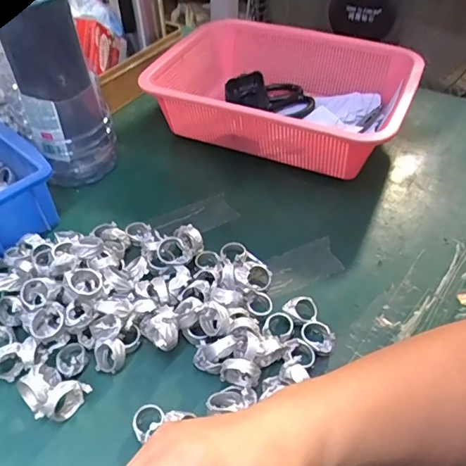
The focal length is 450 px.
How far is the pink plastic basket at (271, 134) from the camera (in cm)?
55.9
